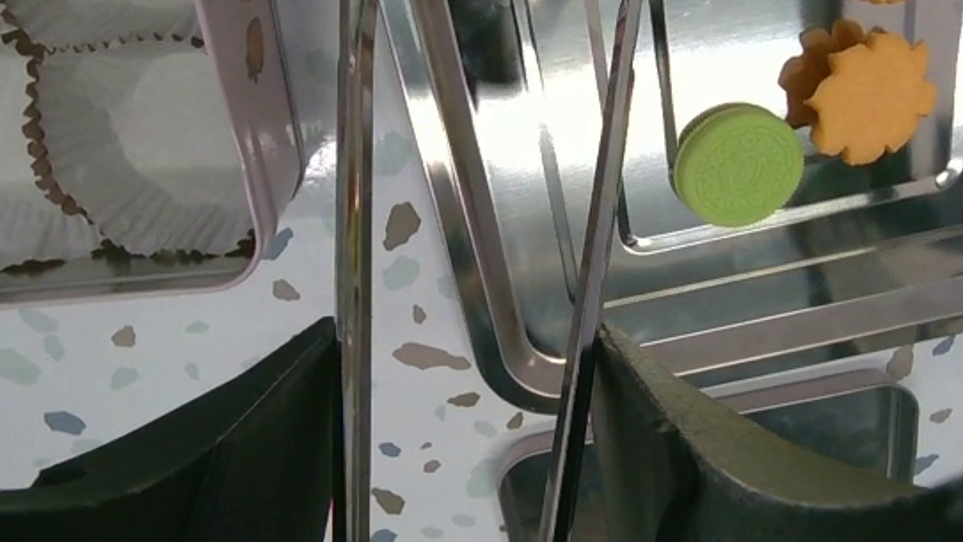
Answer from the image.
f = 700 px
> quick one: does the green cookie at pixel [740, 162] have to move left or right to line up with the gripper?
left
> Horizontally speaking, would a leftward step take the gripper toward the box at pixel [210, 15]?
Yes
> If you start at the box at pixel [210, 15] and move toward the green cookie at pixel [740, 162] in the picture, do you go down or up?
down
